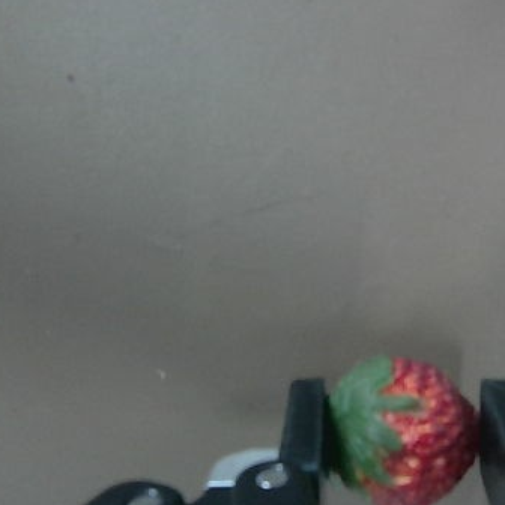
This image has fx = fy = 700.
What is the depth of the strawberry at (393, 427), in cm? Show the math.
True size ≈ 3.0 cm
Opposite edges: (343, 377), (451, 486)
Size in the image = sqrt((451 - 343)^2 + (486 - 377)^2) = 153 px
Distance from the camera = focal length * true size / size in the image = 700 * 3.0 / 153 = 13.7 cm
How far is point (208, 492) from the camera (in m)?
0.109
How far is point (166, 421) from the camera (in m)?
0.162
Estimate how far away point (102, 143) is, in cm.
14.3
